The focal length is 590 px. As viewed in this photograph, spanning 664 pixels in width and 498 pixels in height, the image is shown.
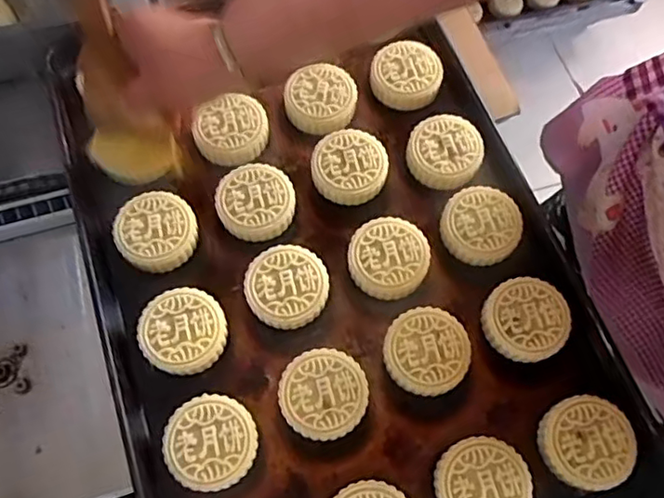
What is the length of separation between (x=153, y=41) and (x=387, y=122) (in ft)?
0.826

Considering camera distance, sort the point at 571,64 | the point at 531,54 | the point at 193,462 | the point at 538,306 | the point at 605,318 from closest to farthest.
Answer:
1. the point at 193,462
2. the point at 538,306
3. the point at 605,318
4. the point at 531,54
5. the point at 571,64

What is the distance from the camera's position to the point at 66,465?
0.492 metres

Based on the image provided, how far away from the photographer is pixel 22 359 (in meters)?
0.534

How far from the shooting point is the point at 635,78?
44.0 cm

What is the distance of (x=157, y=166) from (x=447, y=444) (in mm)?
363

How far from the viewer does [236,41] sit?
40.9 cm

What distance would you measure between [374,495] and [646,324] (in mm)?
321

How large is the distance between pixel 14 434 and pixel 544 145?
609mm

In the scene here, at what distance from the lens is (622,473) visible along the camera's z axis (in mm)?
454

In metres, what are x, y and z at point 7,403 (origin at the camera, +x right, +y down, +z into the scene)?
(-0.286, 0.137, 0.519)

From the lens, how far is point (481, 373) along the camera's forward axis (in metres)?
0.513

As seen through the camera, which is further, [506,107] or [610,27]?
[610,27]

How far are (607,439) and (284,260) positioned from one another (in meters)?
0.299

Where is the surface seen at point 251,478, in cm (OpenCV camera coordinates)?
(-6.4, 18.2, 46.8)

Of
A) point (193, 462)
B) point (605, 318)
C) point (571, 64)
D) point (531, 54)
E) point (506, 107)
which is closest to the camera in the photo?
point (193, 462)

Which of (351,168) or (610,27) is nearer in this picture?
(351,168)

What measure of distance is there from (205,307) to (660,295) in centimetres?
43.2

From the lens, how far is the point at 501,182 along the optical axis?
0.554 meters

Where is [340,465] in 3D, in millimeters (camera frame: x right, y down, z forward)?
(7, 178, 481)

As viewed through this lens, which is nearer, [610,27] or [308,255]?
[308,255]

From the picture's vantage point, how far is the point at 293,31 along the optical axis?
414mm

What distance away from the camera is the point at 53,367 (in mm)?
530
